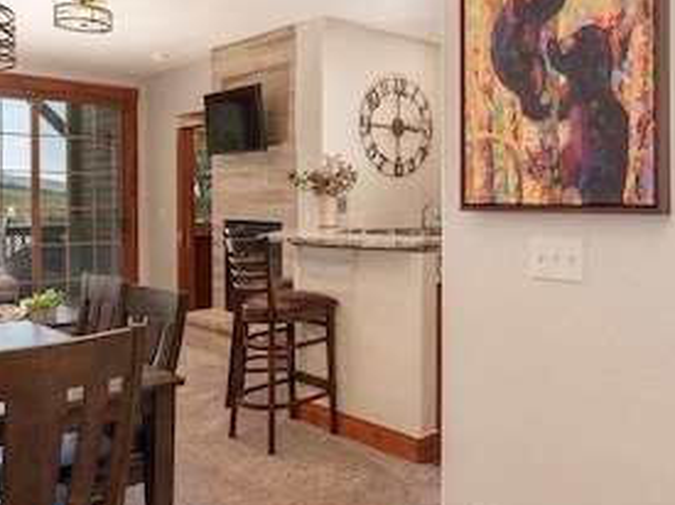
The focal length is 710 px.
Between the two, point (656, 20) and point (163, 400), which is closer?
point (656, 20)

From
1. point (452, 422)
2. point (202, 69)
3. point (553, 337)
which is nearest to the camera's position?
point (553, 337)

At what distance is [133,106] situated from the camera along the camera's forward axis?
26.6 ft

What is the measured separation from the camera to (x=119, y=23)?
5.76 meters

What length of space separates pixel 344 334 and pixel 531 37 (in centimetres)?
244

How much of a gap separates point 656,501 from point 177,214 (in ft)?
21.6

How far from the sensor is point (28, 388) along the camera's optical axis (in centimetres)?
156

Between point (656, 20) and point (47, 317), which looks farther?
point (47, 317)

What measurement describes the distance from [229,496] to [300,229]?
8.93 ft

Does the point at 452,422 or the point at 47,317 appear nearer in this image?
the point at 452,422

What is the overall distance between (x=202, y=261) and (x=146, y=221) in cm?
102

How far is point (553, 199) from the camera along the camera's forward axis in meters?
1.68

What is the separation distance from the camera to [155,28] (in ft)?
19.4

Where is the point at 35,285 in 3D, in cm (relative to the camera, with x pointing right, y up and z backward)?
(-289, -32, -773)

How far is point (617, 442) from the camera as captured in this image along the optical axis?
1.61 metres

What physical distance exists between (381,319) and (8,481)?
2262 mm

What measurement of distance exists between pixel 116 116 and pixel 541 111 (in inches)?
277

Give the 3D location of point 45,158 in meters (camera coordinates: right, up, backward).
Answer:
(-2.80, 0.95, -7.69)

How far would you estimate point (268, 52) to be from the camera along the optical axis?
5.96 meters

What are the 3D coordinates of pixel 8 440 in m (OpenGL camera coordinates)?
(-0.63, -0.37, -1.57)

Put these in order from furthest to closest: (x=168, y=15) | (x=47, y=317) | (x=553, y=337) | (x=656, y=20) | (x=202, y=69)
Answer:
(x=202, y=69), (x=168, y=15), (x=47, y=317), (x=553, y=337), (x=656, y=20)

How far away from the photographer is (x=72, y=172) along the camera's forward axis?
787 centimetres

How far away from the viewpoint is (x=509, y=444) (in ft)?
6.19
